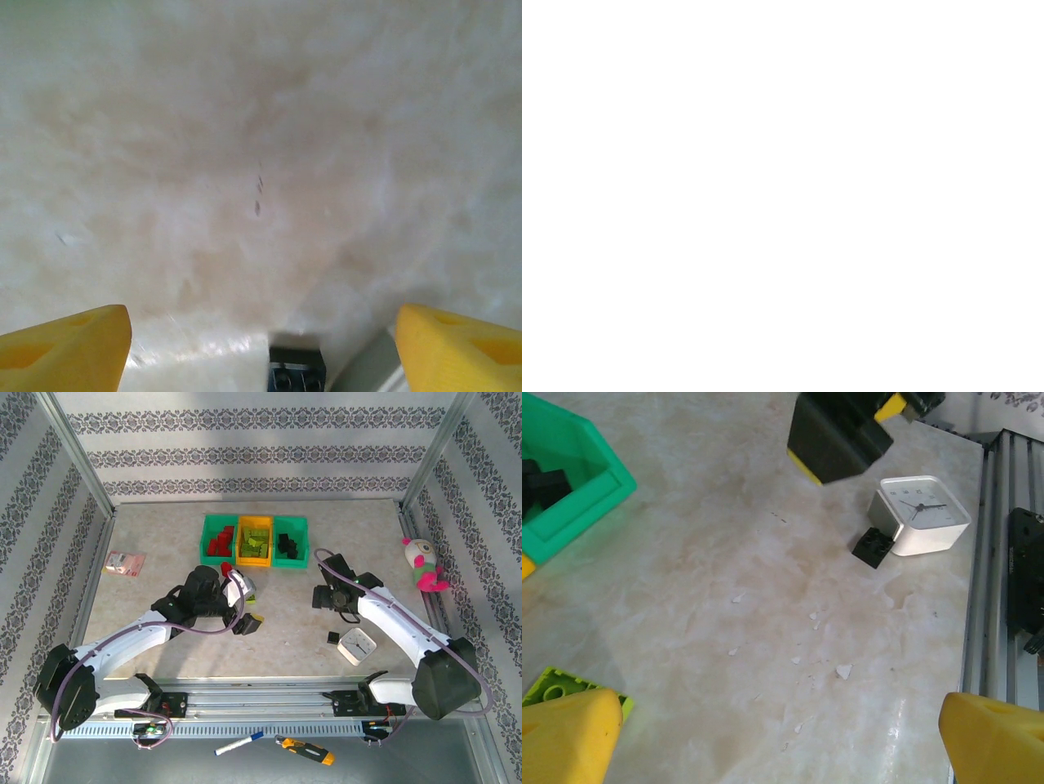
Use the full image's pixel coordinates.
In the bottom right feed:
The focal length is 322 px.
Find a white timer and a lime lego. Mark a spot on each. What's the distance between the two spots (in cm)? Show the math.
White timer: at (921, 514), depth ~ 35.1 cm
Lime lego: at (549, 688), depth ~ 22.0 cm
Difference across the image ~ 35.0 cm
Depth difference = 35.1 - 22.0 = 13.1 cm
Total distance = sqrt(difference across the image**2 + depth difference**2) = sqrt(35.0**2 + 13.1**2) = 37.4 cm
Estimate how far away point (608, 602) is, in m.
0.282
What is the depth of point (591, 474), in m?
0.329
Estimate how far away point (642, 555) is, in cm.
31.3
